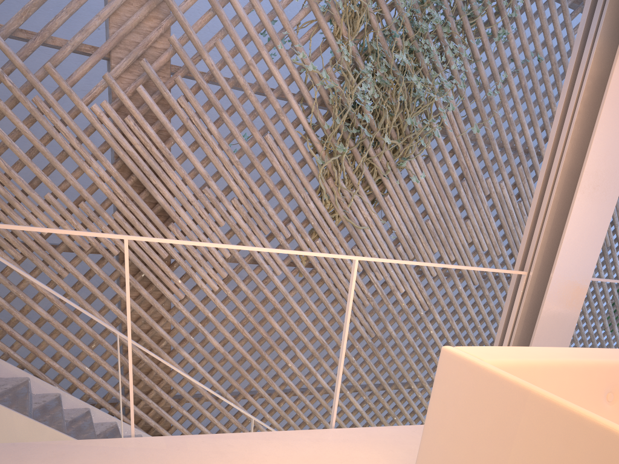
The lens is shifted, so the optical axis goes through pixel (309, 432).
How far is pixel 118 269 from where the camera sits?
2332 mm

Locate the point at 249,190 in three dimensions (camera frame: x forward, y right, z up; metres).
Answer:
(2.45, -0.30, 1.19)

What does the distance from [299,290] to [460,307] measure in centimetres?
127

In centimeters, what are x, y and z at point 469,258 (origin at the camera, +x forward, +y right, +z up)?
(321, 104, 112)

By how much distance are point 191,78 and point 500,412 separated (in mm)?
2264

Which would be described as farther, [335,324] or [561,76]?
[335,324]

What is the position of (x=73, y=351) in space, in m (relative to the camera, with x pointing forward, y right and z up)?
(3.86, -1.83, 0.62)

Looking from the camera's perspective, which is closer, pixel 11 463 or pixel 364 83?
pixel 11 463

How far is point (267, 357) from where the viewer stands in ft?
9.39

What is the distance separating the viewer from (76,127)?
205 centimetres

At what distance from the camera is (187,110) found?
219 cm

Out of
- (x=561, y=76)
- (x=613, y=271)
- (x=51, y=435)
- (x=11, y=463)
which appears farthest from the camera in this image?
(x=613, y=271)

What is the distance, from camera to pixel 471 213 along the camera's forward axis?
307 cm

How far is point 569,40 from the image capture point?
2899mm

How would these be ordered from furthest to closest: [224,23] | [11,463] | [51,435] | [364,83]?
[364,83]
[224,23]
[51,435]
[11,463]

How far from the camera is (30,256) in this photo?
2.16 meters

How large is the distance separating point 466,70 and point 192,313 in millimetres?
1933

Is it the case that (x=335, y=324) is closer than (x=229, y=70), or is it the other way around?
(x=229, y=70)

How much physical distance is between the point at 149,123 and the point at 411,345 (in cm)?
194

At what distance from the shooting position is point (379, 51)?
2.43m

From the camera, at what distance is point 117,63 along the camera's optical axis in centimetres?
209

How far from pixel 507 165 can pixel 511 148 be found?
12 cm

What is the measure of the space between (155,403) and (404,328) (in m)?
1.61
